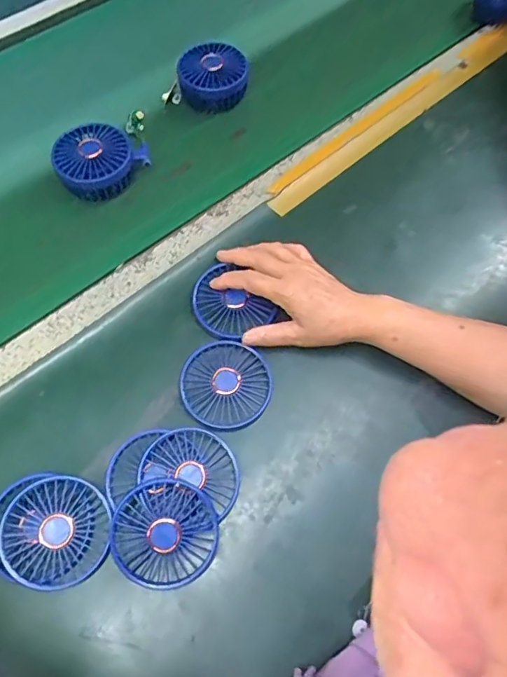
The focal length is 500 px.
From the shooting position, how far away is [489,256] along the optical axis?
22.92 inches

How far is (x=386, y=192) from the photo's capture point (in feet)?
1.944

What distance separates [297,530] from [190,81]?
1.717 feet

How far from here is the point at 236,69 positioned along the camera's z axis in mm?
609

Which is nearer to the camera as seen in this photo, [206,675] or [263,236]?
[206,675]

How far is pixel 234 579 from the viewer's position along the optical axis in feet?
1.395

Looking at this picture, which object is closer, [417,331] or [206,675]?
[206,675]

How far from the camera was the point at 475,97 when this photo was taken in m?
0.714

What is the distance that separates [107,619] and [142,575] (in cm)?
5.0

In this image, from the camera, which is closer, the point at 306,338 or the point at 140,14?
the point at 306,338

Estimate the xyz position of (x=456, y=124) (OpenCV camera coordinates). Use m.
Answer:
(0.265, -0.279, 0.656)

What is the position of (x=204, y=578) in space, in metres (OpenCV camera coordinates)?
(-0.041, 0.202, 0.423)

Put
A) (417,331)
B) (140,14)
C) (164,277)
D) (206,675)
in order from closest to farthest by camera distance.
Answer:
(206,675) < (417,331) < (164,277) < (140,14)

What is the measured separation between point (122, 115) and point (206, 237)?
97.2 centimetres

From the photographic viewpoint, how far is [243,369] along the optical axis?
0.492 metres

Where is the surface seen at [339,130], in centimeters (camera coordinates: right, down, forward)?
(10.8, -25.9, 62.7)

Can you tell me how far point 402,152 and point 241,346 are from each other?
1.098ft

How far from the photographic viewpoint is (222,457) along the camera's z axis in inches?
18.14

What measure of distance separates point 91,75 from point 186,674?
4.089 ft

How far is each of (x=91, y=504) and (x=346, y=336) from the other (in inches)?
10.86

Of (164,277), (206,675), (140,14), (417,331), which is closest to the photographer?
(206,675)

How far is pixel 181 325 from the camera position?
0.508 meters

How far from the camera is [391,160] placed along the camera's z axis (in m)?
0.621
